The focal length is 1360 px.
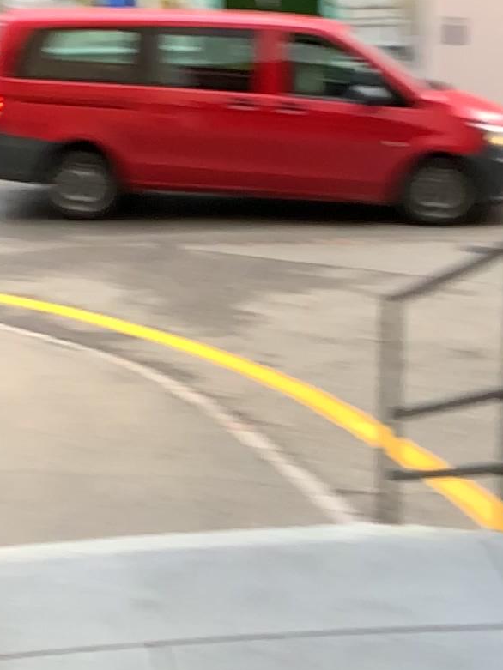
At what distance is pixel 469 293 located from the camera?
460 centimetres

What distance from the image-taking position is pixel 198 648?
2.83m

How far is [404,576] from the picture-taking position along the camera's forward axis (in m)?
3.16

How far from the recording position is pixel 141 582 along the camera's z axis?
311 centimetres
